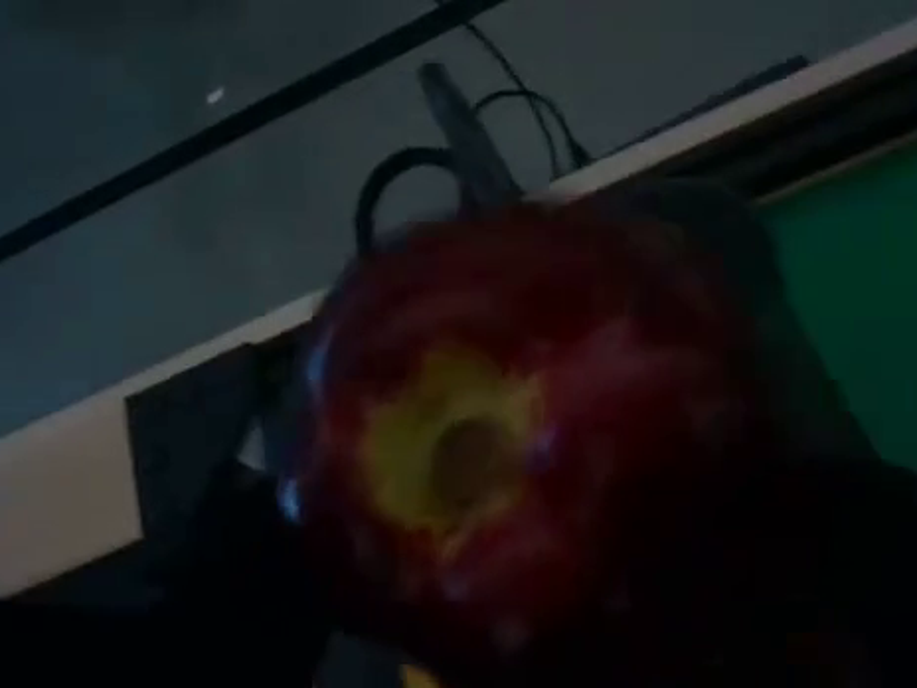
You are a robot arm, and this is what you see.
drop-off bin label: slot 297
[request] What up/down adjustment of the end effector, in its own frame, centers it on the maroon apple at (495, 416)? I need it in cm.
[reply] Up by 2.2 centimeters
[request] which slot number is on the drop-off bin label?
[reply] The drop-off bin label says slot 297.
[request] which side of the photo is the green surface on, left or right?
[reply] right side
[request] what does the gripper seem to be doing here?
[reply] holding or picking up fruit
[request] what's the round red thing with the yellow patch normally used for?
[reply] eating
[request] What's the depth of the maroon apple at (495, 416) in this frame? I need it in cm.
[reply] 7.9 centimeters
